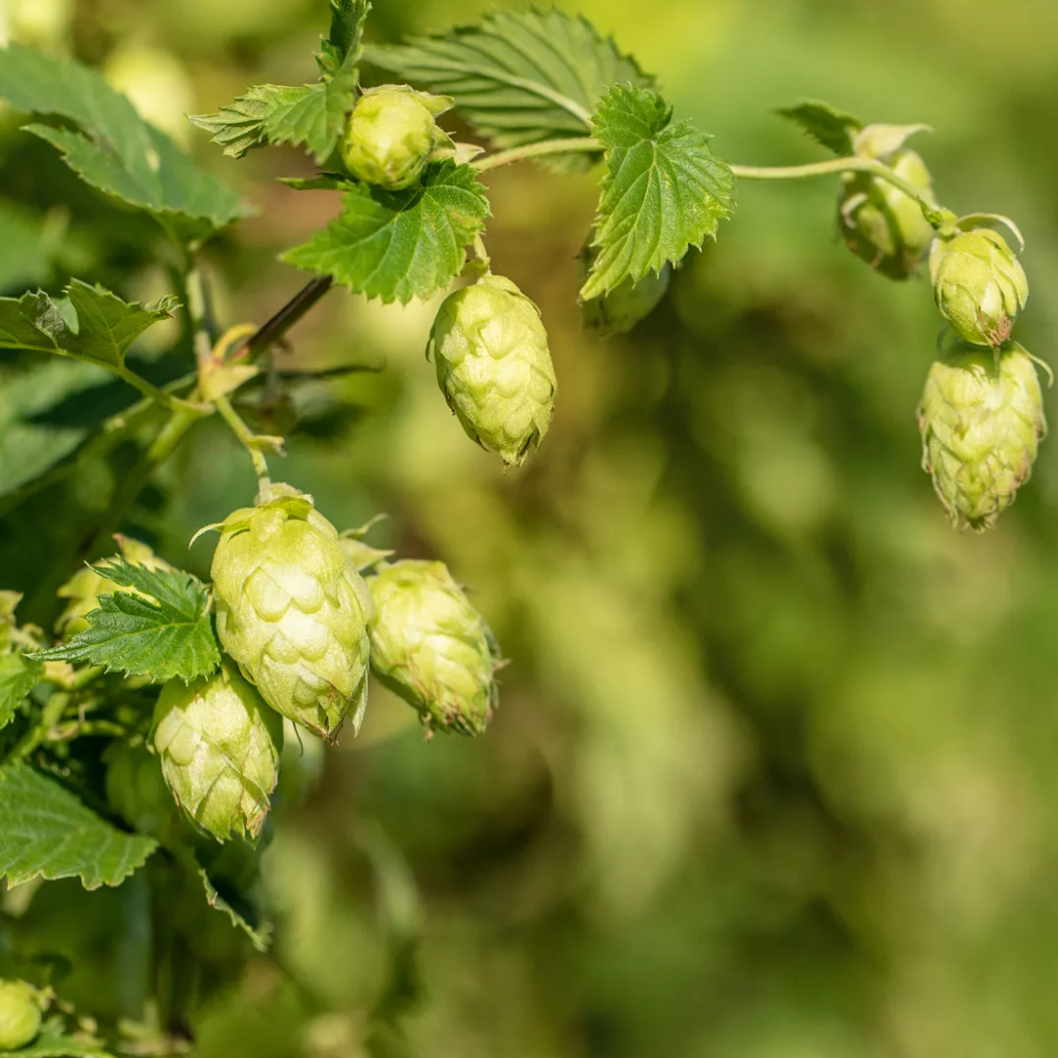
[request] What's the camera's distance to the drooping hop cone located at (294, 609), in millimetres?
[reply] Approximately 293 millimetres
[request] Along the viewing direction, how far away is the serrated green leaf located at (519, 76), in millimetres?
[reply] Approximately 361 millimetres
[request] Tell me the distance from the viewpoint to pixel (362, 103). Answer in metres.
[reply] Approximately 0.308 metres
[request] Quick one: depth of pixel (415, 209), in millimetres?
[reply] Approximately 312 millimetres
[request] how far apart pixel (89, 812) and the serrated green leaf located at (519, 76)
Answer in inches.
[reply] Approximately 5.5 inches
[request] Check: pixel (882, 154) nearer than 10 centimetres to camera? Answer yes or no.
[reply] No
